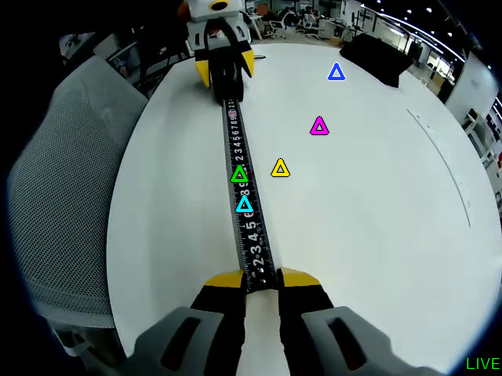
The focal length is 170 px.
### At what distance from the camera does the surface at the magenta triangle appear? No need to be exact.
20 cm

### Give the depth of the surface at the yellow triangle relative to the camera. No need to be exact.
17 cm

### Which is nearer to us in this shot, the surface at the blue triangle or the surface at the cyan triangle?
the surface at the cyan triangle

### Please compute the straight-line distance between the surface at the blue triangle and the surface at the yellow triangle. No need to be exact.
33 cm

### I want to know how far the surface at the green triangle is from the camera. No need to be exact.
16 cm

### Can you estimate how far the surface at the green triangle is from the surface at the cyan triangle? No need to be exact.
3 cm

